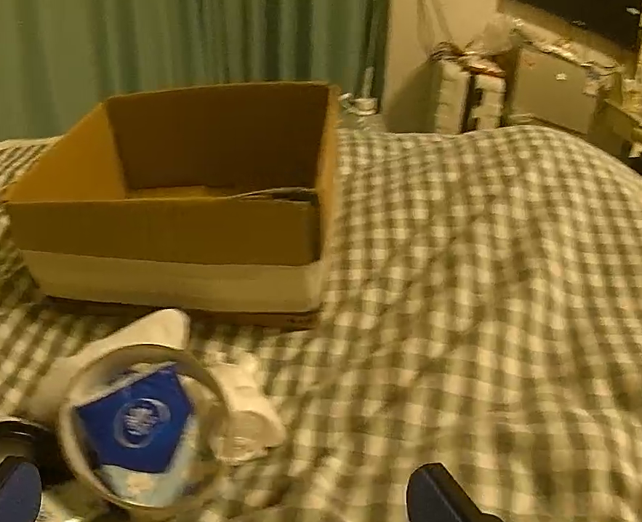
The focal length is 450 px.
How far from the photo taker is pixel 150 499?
0.559 feet

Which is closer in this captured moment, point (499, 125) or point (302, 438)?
point (302, 438)

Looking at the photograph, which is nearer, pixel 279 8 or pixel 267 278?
pixel 267 278

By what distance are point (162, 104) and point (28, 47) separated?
0.869m

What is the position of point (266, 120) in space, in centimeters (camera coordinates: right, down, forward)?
(-4.4, -12.6, 38.4)

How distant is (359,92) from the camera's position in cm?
194.5

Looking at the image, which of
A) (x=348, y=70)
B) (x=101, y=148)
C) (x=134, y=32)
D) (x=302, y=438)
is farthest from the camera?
(x=348, y=70)

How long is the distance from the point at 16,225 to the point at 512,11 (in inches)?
85.96

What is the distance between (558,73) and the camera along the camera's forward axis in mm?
1560

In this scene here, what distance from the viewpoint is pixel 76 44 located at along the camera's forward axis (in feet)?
3.493

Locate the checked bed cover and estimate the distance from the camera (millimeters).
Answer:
[480, 355], 239 millimeters

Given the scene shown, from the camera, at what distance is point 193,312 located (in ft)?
0.939

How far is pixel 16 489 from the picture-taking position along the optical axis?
0.070m

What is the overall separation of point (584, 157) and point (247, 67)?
1837 millimetres

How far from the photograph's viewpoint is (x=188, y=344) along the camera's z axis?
294 millimetres

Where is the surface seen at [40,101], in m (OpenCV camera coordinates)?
(-0.714, -0.462, 0.972)

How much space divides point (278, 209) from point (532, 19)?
7.034 ft

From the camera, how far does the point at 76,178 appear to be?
0.337m
